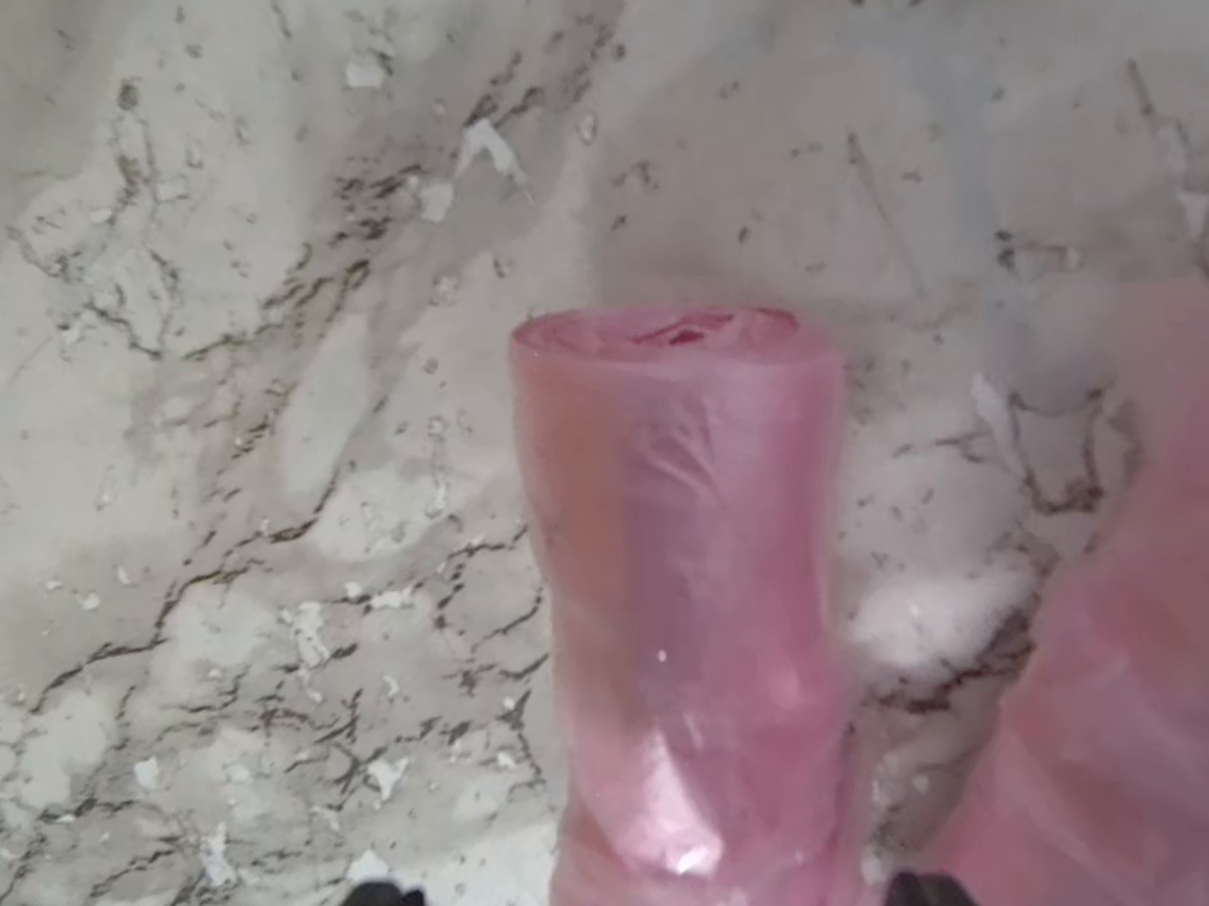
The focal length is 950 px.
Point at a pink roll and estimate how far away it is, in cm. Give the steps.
Position in the image: (687, 708)
Endpoints: (566, 752), (851, 730)
Span in the image = sqrt((851 - 566)^2 + (752 - 730)^2) = 286 px
Actual span ≈ 3.5 cm
Depth = focal length * actual span / span in the image = 950 * 3.5 / 286 = 11.6 cm
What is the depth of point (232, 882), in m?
0.174
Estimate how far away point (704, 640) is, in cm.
10.5
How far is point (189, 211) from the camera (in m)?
0.144
